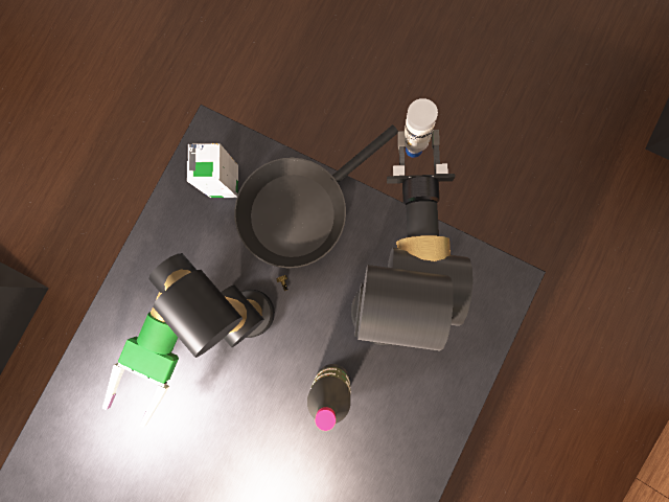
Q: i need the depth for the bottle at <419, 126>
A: 653 mm
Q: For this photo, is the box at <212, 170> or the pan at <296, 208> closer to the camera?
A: the box
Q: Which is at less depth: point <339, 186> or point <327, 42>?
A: point <339, 186>
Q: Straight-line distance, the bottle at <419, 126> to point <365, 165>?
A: 1047 mm
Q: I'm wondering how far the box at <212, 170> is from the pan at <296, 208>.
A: 210 mm
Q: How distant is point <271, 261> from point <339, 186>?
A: 217 mm
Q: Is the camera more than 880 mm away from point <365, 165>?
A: yes
